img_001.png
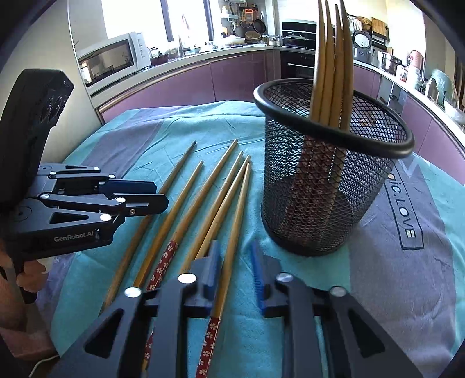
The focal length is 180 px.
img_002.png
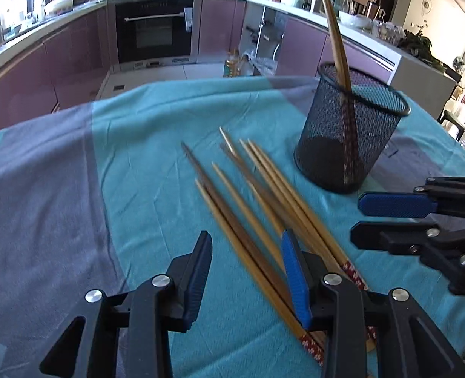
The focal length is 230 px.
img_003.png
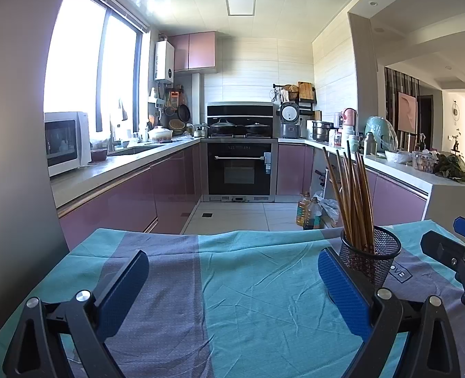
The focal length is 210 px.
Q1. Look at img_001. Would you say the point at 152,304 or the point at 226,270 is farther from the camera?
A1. point at 226,270

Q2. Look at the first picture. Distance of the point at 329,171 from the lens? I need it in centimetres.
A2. 6.7

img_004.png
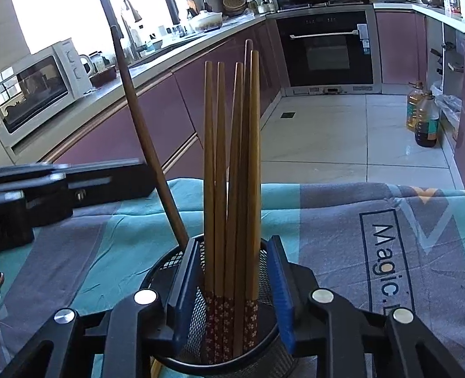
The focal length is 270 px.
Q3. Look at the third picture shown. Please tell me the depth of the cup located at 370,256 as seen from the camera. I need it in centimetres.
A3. 19.7

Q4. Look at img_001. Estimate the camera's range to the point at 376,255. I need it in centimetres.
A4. 10.6

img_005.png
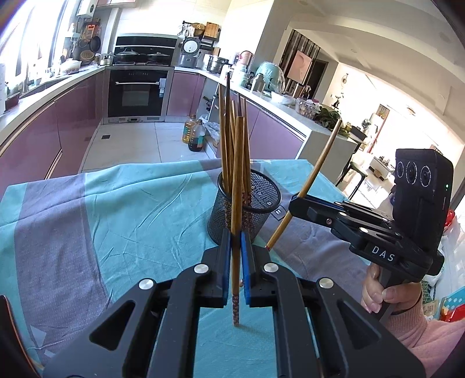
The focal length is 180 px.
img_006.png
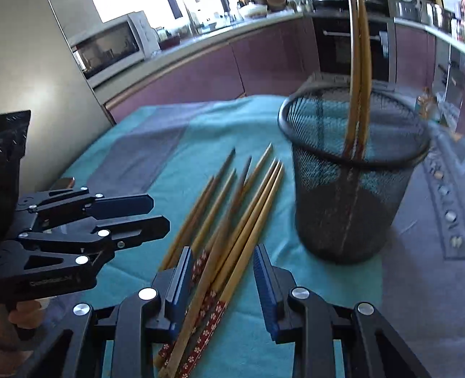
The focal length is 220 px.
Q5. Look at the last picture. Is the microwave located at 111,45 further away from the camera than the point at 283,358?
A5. yes

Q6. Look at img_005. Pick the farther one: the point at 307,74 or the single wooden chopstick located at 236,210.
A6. point at 307,74

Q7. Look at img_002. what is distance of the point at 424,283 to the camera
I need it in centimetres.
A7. 13.9

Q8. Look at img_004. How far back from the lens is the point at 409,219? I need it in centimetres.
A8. 22.9

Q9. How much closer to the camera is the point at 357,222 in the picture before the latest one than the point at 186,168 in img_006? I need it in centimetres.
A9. 15.4

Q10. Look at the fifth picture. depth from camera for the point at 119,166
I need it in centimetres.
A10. 30.3

